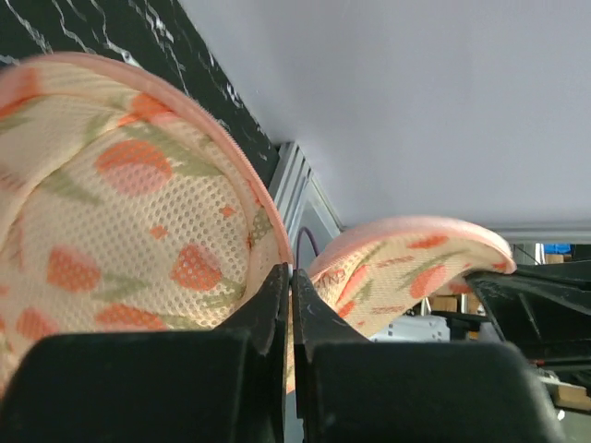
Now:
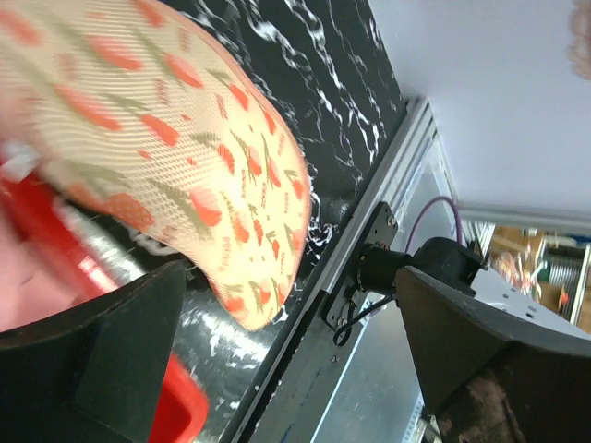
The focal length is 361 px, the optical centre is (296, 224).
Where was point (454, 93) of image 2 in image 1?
[318, 136]
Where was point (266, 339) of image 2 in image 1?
hidden
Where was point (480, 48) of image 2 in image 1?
[331, 99]
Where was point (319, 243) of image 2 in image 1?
hidden
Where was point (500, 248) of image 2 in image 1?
hidden
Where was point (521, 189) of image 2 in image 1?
[391, 210]
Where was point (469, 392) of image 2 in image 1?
on the gripper
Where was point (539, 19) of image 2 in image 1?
[371, 78]
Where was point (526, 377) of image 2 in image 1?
on the gripper
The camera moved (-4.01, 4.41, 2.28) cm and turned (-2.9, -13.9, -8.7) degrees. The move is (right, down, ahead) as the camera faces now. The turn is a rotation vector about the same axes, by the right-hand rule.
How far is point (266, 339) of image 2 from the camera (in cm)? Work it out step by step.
Match in image 1: hidden, so can't triangulate
Depth by eye ≈ 40.0 cm
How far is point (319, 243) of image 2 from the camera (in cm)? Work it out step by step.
Match in image 1: hidden, so can't triangulate
Depth by eye ≈ 44.7 cm
